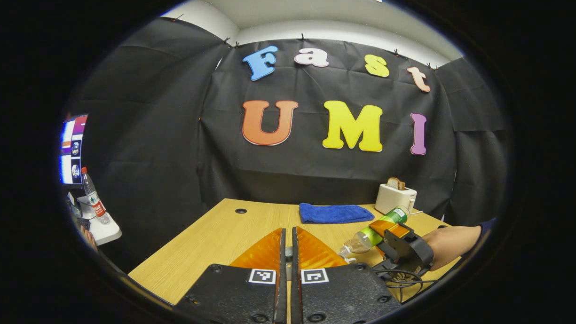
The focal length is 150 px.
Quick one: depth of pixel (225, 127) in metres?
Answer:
0.785 m
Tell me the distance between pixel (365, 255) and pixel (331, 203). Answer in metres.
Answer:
0.433 m
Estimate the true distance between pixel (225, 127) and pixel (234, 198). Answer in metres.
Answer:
0.461 m
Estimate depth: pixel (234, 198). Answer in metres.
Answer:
0.802 m
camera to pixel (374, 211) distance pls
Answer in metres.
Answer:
0.638 m
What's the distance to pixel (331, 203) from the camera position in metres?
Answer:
0.743 m
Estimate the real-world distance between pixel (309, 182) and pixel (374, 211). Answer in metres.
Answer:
0.392 m
